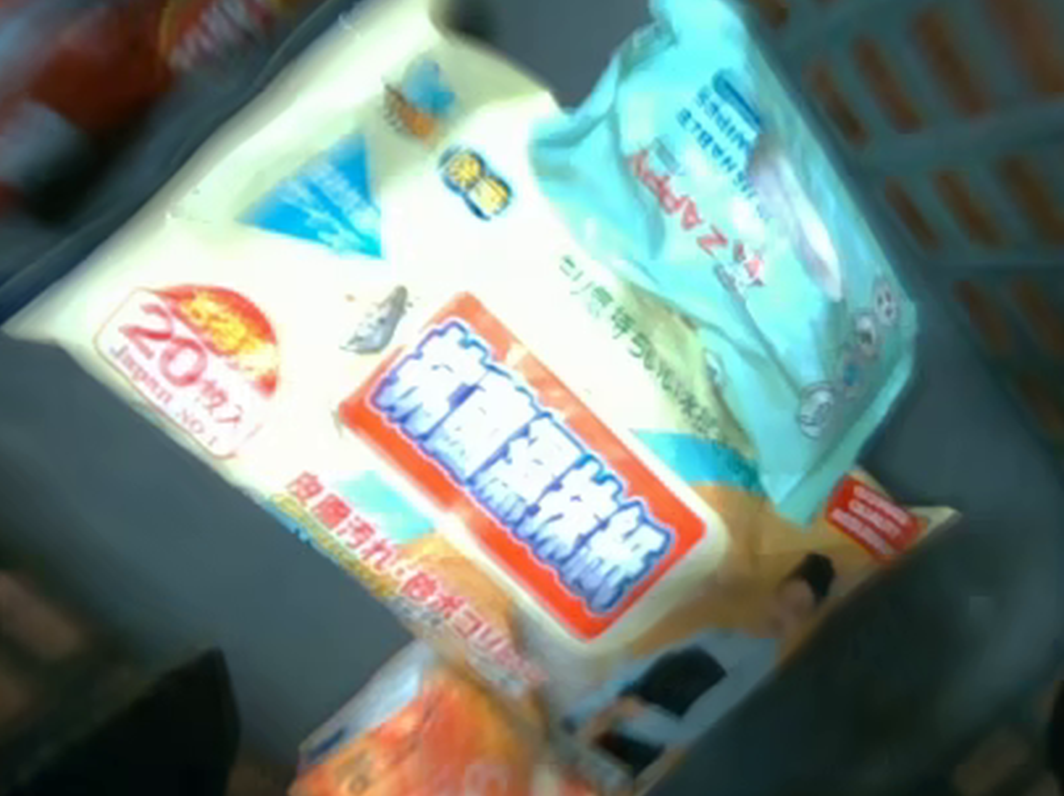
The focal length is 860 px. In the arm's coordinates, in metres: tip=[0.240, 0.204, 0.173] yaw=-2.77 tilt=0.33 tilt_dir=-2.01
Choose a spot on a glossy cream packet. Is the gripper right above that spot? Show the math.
Glossy cream packet: at (479, 487)
Where the gripper would land: (515, 428)
Error right in the picture ≈ -0.009 m
Error up in the picture ≈ -0.014 m
Picture right, in the arm's axes = (cos(yaw), sin(yaw)) = (cos(-2.77), sin(-2.77)) = (-0.932, -0.363)
Picture up, in the arm's axes = (-sin(yaw), cos(yaw)) = (0.363, -0.932)
Move = error right * picture right + error up * picture up = -0.009 * (-0.932, -0.363) + (-0.014) * (0.363, -0.932) = (0.003, 0.016) m
Target = tip + move = (0.240, 0.204) + (0.003, 0.016) = (0.243, 0.220) m
Distance to move = sqrt(0.003^2 + 0.016^2) = 0.016 m
Lined up (within 0.02 m)? 0.016 < 0.02, so yes
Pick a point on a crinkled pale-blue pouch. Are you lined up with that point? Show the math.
Crinkled pale-blue pouch: at (726, 240)
Where the gripper would land: (515, 428)
Error right in the picture ≈ 0.053 m
Error up in the picture ≈ 0.045 m
Picture right, in the arm's axes = (cos(yaw), sin(yaw)) = (cos(-2.77), sin(-2.77)) = (-0.932, -0.363)
Picture up, in the arm's axes = (-sin(yaw), cos(yaw)) = (0.363, -0.932)
Move = error right * picture right + error up * picture up = 0.053 * (-0.932, -0.363) + 0.045 * (0.363, -0.932) = (-0.033, -0.061) m
Target = tip + move = (0.240, 0.204) + (-0.033, -0.061) = (0.207, 0.143) m
Distance to move = sqrt((-0.033)^2 + (-0.061)^2) = 0.069 m
Lined up (within 0.02 m)? 0.069 >= 0.02, so no
